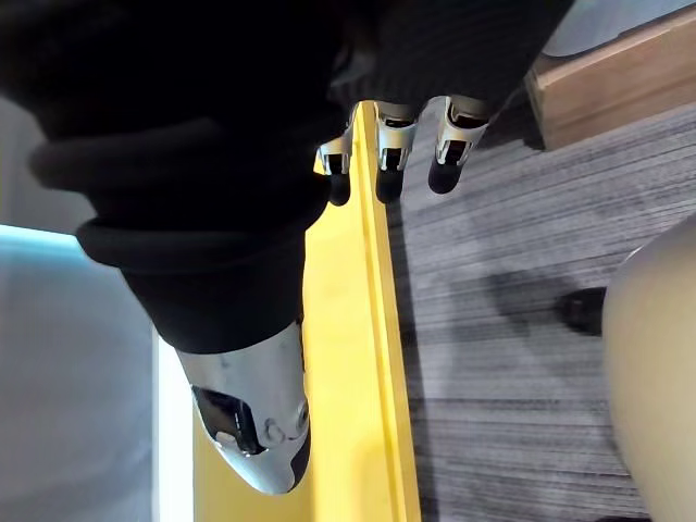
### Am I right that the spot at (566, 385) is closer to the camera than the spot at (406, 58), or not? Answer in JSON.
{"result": false}

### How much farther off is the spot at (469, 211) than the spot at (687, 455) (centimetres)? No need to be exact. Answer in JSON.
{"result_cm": 49}

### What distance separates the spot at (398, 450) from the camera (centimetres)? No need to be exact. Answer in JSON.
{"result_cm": 47}

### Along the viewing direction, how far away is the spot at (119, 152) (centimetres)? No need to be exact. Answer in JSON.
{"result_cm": 5}

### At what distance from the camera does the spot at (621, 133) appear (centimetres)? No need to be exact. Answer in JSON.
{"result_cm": 51}

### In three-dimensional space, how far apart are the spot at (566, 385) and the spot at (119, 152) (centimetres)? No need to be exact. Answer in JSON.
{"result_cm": 63}

